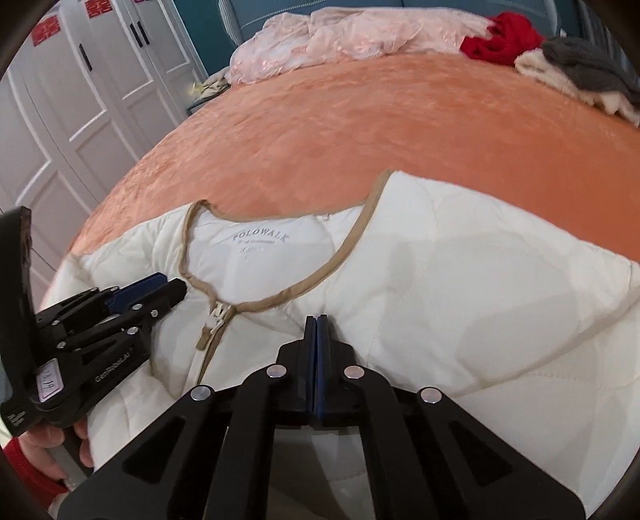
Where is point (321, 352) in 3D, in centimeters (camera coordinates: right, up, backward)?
(0.1, -3.5, -8.8)

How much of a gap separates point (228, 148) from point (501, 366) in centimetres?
37.4

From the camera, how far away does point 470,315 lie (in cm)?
8.9

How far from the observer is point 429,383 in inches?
3.21

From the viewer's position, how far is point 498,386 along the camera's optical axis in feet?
0.233

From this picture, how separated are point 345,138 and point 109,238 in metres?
0.364

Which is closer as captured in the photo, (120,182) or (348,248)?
(348,248)

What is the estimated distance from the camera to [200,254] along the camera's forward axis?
169 mm

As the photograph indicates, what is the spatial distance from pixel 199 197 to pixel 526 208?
0.971ft

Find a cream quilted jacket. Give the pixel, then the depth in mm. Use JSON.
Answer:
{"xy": [479, 299], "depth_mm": 91}

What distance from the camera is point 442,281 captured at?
102mm

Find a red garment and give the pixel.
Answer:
(499, 36)

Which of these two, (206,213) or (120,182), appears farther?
(120,182)

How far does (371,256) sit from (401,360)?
53 millimetres

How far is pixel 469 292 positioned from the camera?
94 millimetres

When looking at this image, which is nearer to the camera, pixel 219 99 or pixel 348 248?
pixel 348 248

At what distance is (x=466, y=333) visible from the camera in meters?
0.086

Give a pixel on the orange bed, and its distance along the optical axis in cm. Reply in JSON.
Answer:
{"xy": [359, 140], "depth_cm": 21.8}

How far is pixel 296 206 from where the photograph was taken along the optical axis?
17.8 cm

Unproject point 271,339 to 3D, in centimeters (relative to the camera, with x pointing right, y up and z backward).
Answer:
(-2.4, -4.0, -11.6)
